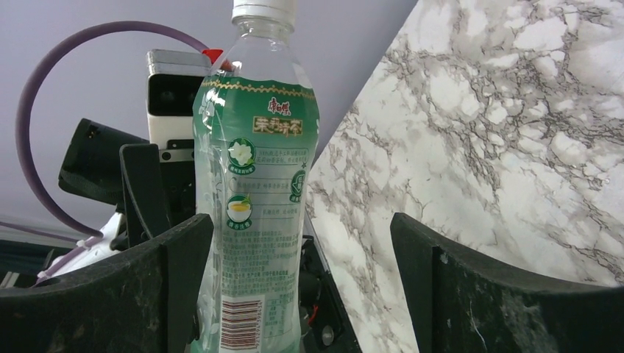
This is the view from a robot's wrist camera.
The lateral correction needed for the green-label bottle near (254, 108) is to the left.
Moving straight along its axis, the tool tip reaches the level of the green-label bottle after 3 cm.
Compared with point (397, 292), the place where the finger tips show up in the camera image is higher.
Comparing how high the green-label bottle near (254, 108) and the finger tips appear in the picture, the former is higher.
